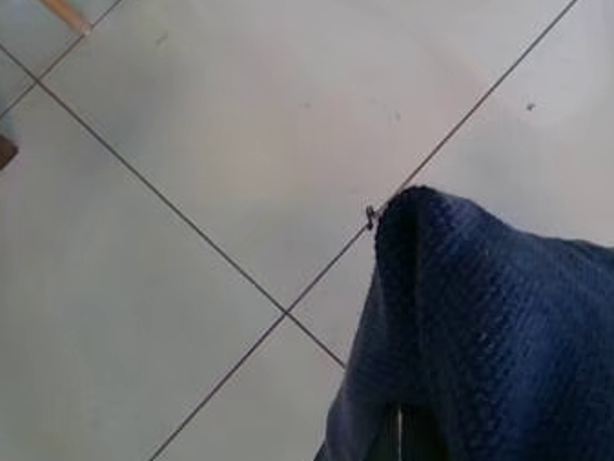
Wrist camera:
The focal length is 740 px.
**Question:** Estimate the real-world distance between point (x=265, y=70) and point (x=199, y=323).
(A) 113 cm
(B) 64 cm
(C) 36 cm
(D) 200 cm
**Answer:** (C) 36 cm

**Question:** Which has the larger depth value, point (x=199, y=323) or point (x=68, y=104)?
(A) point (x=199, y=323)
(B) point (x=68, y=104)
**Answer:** (B) point (x=68, y=104)

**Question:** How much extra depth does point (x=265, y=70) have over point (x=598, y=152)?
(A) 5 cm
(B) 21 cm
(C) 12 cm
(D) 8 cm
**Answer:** (B) 21 cm

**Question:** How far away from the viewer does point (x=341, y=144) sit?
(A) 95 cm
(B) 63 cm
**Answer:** (A) 95 cm

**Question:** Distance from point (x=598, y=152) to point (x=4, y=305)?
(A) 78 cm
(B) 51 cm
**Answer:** (A) 78 cm

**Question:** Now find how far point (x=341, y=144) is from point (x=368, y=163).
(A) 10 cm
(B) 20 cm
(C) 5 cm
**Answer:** (C) 5 cm

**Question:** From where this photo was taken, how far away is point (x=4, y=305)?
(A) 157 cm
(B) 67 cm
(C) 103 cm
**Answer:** (C) 103 cm

